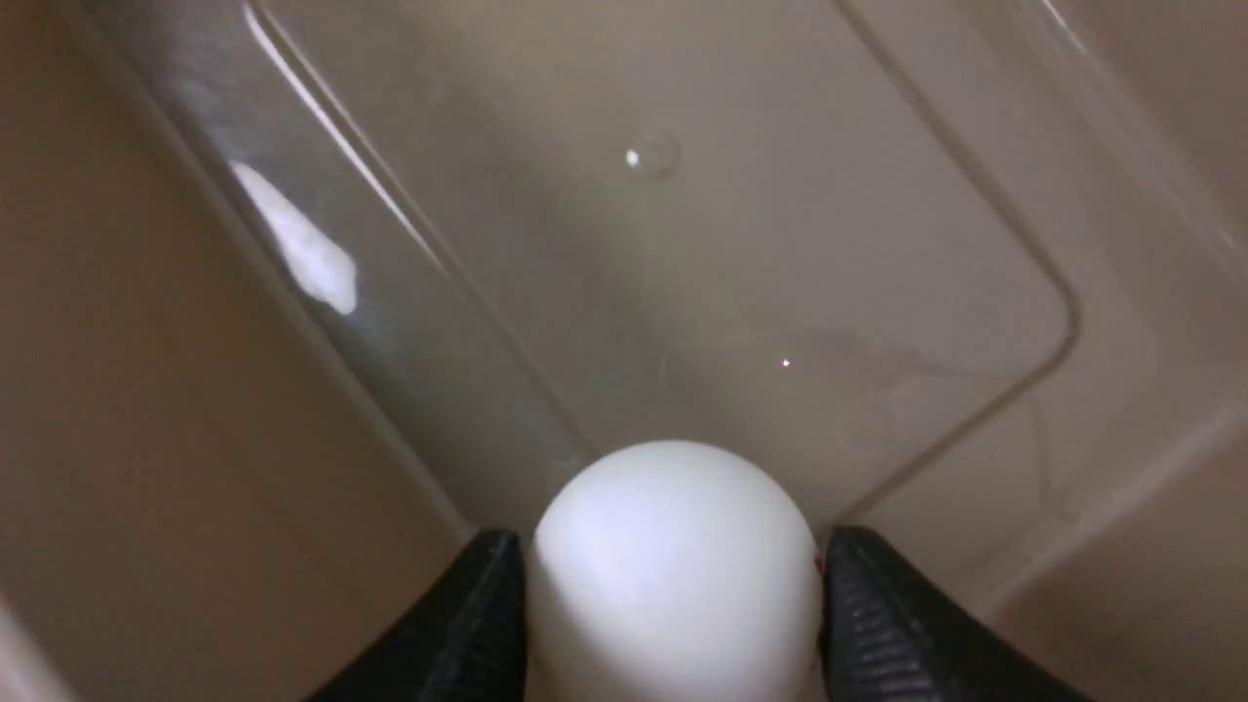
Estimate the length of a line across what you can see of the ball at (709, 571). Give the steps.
Real size ≈ 3.6 cm
Endpoints: (527, 571), (817, 571)
Size in pixels = 817 - 527 = 290 px
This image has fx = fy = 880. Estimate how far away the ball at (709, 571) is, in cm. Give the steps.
Depth = focal length * real size / size in pixels = 880 * 3.6 / 290 = 10.9 cm
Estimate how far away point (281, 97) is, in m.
0.187
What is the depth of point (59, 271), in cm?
14.0
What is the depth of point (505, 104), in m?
0.184
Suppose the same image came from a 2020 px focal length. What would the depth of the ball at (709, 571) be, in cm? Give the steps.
Depth = focal length * real size / size in pixels = 2020 * 3.6 / 290 = 25.1 cm
